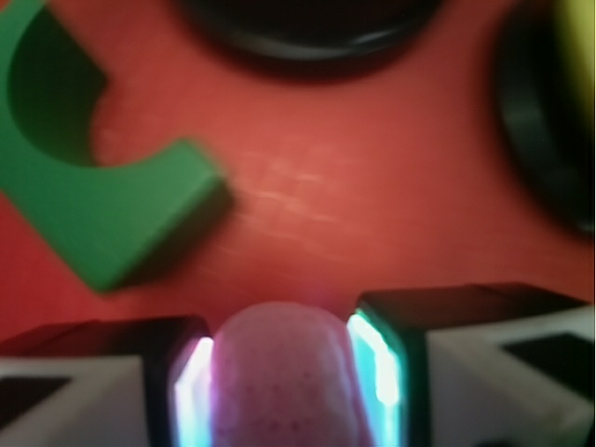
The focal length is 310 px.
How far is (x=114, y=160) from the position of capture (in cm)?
9.0

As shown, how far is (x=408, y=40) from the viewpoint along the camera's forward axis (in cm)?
9.3

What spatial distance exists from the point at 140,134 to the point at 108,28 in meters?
0.04

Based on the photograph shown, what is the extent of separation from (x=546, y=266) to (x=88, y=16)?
6.58 inches

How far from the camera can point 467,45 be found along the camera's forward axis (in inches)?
3.75

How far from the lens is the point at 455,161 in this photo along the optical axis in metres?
0.09

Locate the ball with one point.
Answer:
[278,378]

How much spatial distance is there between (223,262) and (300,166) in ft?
0.12

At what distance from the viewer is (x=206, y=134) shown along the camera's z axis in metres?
0.09

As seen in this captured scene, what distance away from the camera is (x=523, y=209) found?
92 mm

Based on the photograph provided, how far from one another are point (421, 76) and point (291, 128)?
4.5 centimetres

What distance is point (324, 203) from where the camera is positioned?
0.09 meters

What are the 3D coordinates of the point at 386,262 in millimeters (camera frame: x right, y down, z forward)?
(30, 10, 89)

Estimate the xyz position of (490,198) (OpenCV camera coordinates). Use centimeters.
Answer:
(6.4, -0.9, 9.2)

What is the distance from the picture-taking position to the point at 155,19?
0.09 m
